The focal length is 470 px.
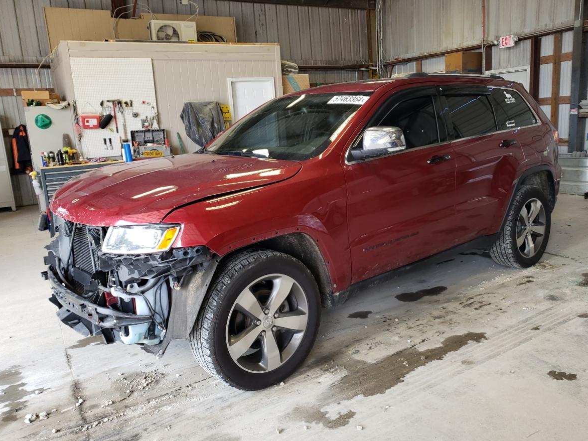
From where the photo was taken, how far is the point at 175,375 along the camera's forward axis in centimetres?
282

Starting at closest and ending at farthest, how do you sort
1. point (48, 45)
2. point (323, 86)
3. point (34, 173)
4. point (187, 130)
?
point (323, 86) < point (34, 173) < point (187, 130) < point (48, 45)

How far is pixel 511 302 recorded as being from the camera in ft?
11.6

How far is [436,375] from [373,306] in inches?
41.7

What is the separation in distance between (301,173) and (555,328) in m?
2.02

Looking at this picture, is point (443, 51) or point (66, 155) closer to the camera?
point (66, 155)

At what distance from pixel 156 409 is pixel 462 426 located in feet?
5.09

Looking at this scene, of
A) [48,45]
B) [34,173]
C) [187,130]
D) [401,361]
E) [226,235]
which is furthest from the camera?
[48,45]

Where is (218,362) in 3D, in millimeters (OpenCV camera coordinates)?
(-376, 709, 2351)

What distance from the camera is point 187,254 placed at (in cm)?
216

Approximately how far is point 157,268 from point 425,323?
6.49 feet

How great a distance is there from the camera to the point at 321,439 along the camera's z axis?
2.17 m

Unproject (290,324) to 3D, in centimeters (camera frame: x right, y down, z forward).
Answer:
(-2, 58, 261)

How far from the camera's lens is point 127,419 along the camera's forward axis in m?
2.42

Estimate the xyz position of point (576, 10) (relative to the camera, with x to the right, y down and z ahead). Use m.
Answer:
(5.28, -3.92, 8.73)

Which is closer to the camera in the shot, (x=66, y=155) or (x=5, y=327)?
(x=5, y=327)

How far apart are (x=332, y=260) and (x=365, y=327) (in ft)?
2.74

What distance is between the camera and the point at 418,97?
3240 millimetres

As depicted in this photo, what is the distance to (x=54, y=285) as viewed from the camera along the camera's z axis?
2662mm

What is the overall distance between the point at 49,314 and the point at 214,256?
7.79 ft

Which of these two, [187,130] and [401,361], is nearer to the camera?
[401,361]

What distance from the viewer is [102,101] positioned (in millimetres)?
8162

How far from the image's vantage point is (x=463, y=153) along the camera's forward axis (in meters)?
3.38
